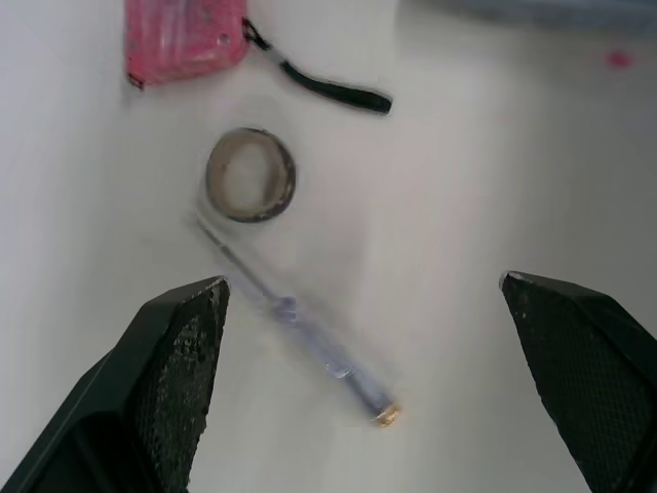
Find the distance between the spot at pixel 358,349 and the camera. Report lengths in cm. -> roughly 16.2 cm
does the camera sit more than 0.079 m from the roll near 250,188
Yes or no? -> yes
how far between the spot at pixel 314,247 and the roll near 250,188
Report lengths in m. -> roughly 0.036 m
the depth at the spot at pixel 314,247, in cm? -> roughly 16.7 cm
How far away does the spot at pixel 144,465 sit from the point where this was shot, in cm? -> roughly 5.9 cm
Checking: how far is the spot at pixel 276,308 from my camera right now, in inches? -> roughly 6.6 in
